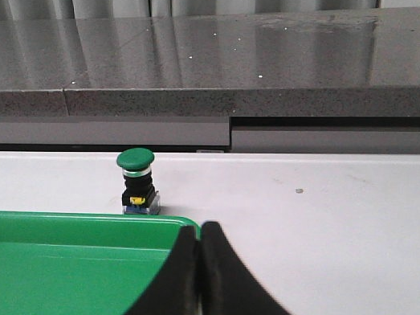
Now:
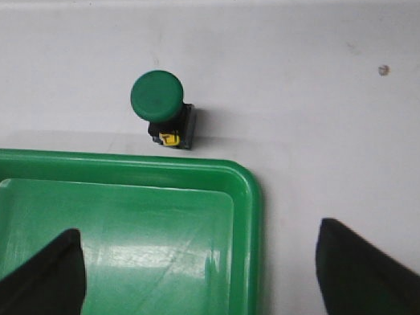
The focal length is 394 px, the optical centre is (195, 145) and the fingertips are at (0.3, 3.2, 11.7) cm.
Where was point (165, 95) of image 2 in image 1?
[141, 157]
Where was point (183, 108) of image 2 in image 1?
[152, 185]
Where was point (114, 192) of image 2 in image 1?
[80, 250]
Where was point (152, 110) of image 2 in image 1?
[130, 161]
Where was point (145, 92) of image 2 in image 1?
[128, 154]
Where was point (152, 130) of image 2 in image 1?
[126, 195]
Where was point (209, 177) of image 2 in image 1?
[162, 231]
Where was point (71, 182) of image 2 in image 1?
[44, 245]
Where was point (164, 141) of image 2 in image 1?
[132, 201]
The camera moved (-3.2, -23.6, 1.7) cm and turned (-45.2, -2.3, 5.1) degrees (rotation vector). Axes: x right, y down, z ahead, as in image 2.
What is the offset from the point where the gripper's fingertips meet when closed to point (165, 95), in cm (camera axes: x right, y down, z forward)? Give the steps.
Same point in image 1: (141, 157)
Lens distortion: small
Without the rotation = (141, 157) rotated by (45.2, 2.3, -5.1) degrees = (125, -219)
Disparity in y = -219 - 95 = -314 px
Pixels from centre = -219 - 145 = -364 px
Depth = (focal length × move down - pixels from centre × move ahead) / disparity = (394 × (-23.6) - (-364) × 1.7) / (-314) = (-9298.4 - (-618.8)) / (-314) = -8679.6 / (-314) = 27.6 cm
Right of the camera = (x - centre x) × depth / focal length = (165 - 195) × 27.6 / 394 = -2.1 cm
Down from the camera = (y - centre y) × depth / focal length = (95 - 145) × 27.6 / 394 = -3.5 cm
Offset = (right, down, depth) - fingertips = (-2.1, -3.5, 27.6) - (0.3, 3.2, 11.7) = (-2.4, -6.7, 15.9) cm
Between the fingers? no
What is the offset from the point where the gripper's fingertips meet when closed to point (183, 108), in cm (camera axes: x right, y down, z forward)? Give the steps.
Same point in image 1: (152, 185)
Lens distortion: small
Without the rotation = (152, 185) rotated by (45.2, 2.3, -5.1) degrees = (147, -173)
Disparity in y = -173 - 108 = -281 px
Pixels from centre = -173 - 145 = -318 px
Depth = (focal length × move down - pixels from centre × move ahead) / disparity = (394 × (-23.6) - (-318) × 1.7) / (-281) = (-9298.4 - (-540.6)) / (-281) = -8757.8 / (-281) = 31.2 cm
Right of the camera = (x - centre x) × depth / focal length = (183 - 195) × 31.2 / 394 = -1.0 cm
Down from the camera = (y - centre y) × depth / focal length = (108 - 145) × 31.2 / 394 = -2.9 cm
Offset = (right, down, depth) - fingertips = (-1.0, -2.9, 31.2) - (0.3, 3.2, 11.7) = (-1.3, -6.1, 19.5) cm
Between the fingers? no
